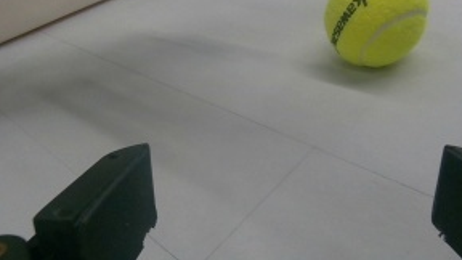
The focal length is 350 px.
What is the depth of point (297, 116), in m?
0.217
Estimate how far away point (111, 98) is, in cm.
25.8
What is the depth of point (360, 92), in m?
0.229
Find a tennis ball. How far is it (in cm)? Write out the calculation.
Position in the image: (377, 5)
Opposite edges: (324, 14), (425, 14)
Size in the image = 425 − 324 = 101 px
Actual size ≈ 6.2 cm
Distance = focal length × actual size ÷ size in the image = 350 × 6.2 ÷ 101 = 21.5 cm
